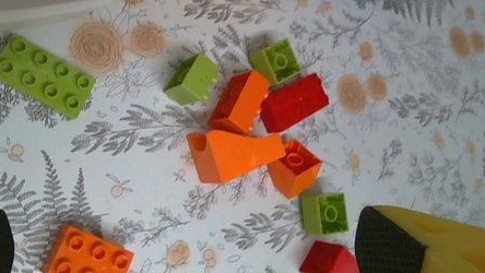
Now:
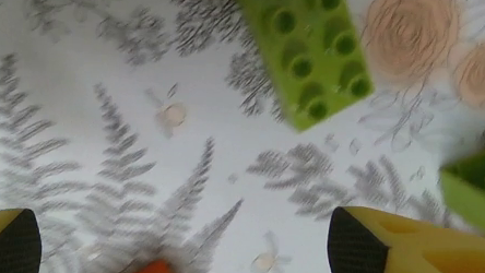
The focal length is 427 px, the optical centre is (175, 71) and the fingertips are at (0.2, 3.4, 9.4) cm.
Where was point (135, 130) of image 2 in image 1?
[3, 169]
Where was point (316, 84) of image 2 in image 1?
[68, 93]
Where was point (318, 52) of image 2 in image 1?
[57, 81]
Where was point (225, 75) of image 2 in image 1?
[27, 117]
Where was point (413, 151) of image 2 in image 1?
[143, 91]
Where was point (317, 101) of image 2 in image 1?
[71, 98]
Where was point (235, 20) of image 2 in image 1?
[13, 93]
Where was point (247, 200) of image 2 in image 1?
[83, 165]
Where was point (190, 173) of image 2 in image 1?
[45, 171]
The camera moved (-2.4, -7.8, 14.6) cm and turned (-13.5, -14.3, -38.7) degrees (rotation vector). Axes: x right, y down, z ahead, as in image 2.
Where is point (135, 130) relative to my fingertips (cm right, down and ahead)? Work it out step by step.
Match in image 1: (3, 169)
Lens distortion: small
Corrected for the turn = (3, 169) rotated by (13.5, 14.3, 38.7) degrees = (121, -16)
Shift in y = -16 - 130 = -146 px
Pixels from centre = -16 - 71 = -87 px
Depth = (focal length · move down - pixels from centre · move ahead) / shift = (427 · (-7.8) - (-87) · 14.6) / (-146) = (-3330.6 - (-1270.2)) / (-146) = -2060.4 / (-146) = 14.1 cm
Right of the camera = (x - centre x) · depth / focal length = (135 - 175) · 14.1 / 427 = -1.3 cm
Down from the camera = (y - centre y) · depth / focal length = (130 - 71) · 14.1 / 427 = 1.9 cm
Offset = (right, down, depth) - fingertips = (-1.3, 1.9, 14.1) - (0.2, 3.4, 9.4) = (-1.5, -1.5, 4.7) cm
Between the fingers? no
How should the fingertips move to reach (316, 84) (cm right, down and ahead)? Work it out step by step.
Match in image 1: (68, 93)
Lens distortion: small
Corrected for the turn = (68, 93) rotated by (13.5, 14.3, 38.7) degrees = (211, -38)
Shift in y = -38 - 84 = -122 px
Pixels from centre = -38 - 71 = -109 px
Depth = (focal length · move down - pixels from centre · move ahead) / shift = (427 · (-7.8) - (-109) · 14.6) / (-122) = (-3330.6 - (-1591.4)) / (-122) = -1739.2 / (-122) = 14.3 cm
Right of the camera = (x - centre x) · depth / focal length = (316 - 175) · 14.3 / 427 = 4.7 cm
Down from the camera = (y - centre y) · depth / focal length = (84 - 71) · 14.3 / 427 = 0.4 cm
Offset = (right, down, depth) - fingertips = (4.7, 0.4, 14.3) - (0.2, 3.4, 9.4) = (4.5, -3.0, 4.9) cm
Between the fingers? no
